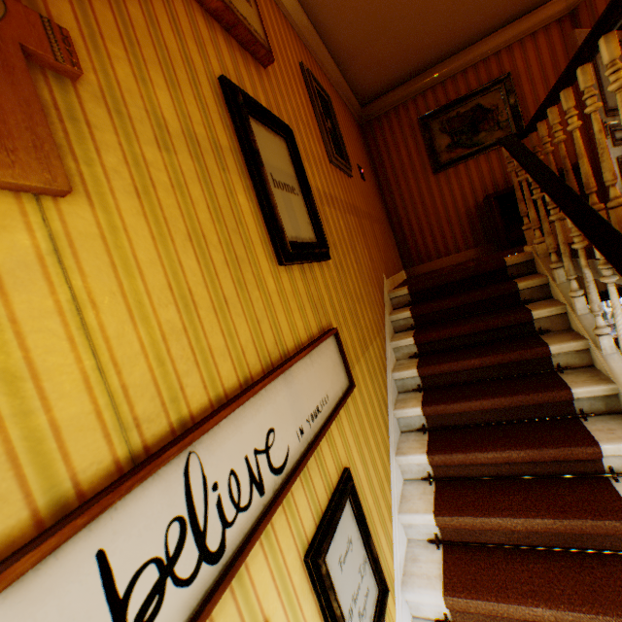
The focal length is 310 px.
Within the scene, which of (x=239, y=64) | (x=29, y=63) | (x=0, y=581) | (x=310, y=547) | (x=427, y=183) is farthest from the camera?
(x=427, y=183)

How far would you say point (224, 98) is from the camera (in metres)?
1.60

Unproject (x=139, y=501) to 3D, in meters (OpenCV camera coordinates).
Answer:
(-0.40, 0.44, 0.72)

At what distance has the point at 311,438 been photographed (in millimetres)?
1450

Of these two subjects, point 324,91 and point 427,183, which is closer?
point 324,91

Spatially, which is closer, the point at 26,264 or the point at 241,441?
the point at 26,264

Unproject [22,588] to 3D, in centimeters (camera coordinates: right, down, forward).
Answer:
(-49, 47, 52)

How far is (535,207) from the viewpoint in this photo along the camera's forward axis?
458 centimetres

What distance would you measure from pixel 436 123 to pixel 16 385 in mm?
6382

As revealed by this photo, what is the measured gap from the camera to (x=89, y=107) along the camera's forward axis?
91 centimetres

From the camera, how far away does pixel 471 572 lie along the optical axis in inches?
75.4

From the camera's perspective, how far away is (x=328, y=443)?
164 centimetres

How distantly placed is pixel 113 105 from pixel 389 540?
264cm

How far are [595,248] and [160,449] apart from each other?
2.45 meters

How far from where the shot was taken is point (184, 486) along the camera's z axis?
2.72ft

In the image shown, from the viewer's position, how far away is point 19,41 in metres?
0.74

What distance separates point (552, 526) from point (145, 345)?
2.44 meters

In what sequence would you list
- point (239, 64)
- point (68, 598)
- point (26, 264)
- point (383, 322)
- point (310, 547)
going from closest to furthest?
point (68, 598), point (26, 264), point (310, 547), point (239, 64), point (383, 322)

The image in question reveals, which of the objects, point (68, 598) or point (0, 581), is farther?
point (68, 598)

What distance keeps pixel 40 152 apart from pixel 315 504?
1.55 metres

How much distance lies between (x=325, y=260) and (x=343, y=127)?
118 inches

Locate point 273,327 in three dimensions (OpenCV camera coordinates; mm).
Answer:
(-176, 76, 1466)

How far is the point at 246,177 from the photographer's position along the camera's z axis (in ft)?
5.25
